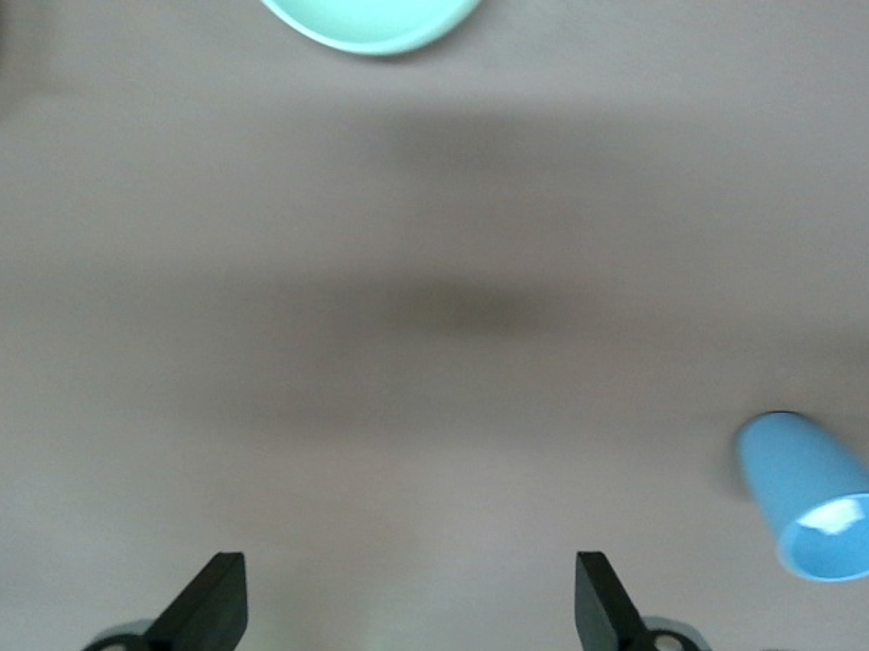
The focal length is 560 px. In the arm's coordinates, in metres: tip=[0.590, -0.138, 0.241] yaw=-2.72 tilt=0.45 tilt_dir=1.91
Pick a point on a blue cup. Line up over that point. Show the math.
Blue cup: at (845, 498)
Spot straight below the gripper: (445, 258)
Gap right in the image ≈ 0.241 m
Gap up in the image ≈ -0.110 m
Image right, in the arm's axes = (cos(yaw), sin(yaw)) = (cos(-2.72), sin(-2.72)) = (-0.912, -0.409)
Image up, in the arm's axes = (-sin(yaw), cos(yaw)) = (0.409, -0.912)
Move = gap right × image right + gap up × image up = 0.241 × (-0.912, -0.409) + (-0.110) × (0.409, -0.912) = (-0.265, 0.002) m
Goal = tip + move = (0.590, -0.138) + (-0.265, 0.002) = (0.325, -0.136) m
Length of the move = √((-0.265)² + 0.002²) = 0.265 m
Lined up before moving (within 0.02 m)? 0.265 ≥ 0.02, so no
